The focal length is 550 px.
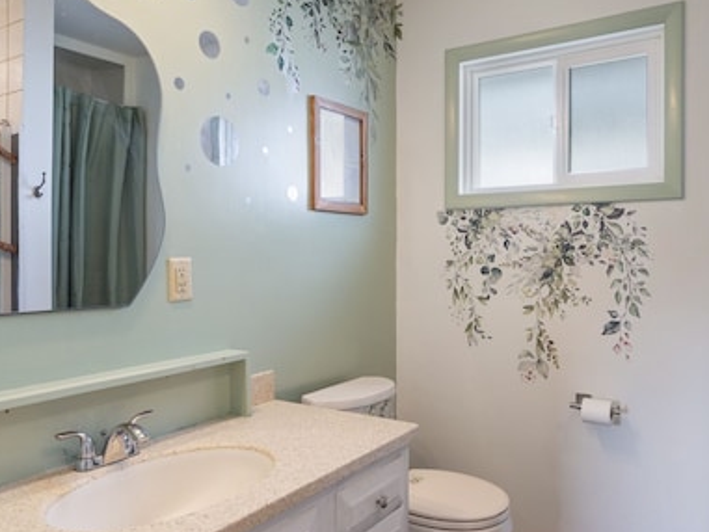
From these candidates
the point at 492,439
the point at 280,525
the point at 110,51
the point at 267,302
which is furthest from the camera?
the point at 492,439

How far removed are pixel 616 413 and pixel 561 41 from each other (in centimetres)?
143

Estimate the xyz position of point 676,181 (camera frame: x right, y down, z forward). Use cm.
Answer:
(114, -30, 184)

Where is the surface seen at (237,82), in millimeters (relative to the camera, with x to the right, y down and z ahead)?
(-358, -575, 1751)

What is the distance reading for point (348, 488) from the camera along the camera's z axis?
1335 millimetres

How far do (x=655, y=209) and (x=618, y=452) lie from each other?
91 cm

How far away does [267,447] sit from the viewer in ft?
4.67

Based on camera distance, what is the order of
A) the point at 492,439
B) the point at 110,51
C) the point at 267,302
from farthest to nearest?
the point at 492,439, the point at 267,302, the point at 110,51

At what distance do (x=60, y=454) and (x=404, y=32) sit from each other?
81.8 inches

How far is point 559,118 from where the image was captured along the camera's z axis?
2.16 meters

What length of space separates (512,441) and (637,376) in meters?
0.57

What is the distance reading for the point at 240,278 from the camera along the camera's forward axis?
1.78 metres

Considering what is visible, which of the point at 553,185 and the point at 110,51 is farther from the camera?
the point at 553,185

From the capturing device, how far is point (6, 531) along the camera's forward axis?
104cm

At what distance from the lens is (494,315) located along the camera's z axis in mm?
2236

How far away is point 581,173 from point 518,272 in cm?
46

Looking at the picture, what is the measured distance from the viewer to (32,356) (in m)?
1.30

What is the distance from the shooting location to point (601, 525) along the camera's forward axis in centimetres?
201

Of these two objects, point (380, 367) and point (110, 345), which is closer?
point (110, 345)

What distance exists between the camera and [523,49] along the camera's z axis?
2154 millimetres

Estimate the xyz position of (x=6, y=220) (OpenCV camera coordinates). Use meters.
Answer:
(-0.74, -0.10, 1.26)

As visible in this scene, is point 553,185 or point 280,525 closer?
point 280,525

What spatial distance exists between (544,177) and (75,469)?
1863 millimetres
